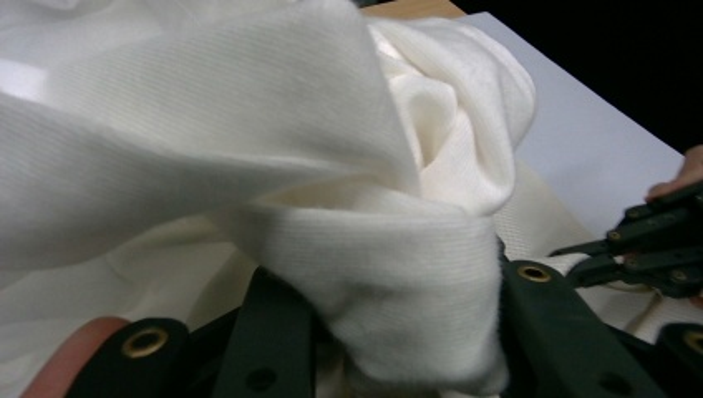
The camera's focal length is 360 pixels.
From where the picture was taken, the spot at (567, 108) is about 47 cm away.
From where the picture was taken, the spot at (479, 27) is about 54 cm away.
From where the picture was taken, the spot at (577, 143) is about 43 cm away.
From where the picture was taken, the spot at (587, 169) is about 41 cm away.
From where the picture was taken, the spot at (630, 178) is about 42 cm away.
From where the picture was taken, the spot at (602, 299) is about 29 cm away.
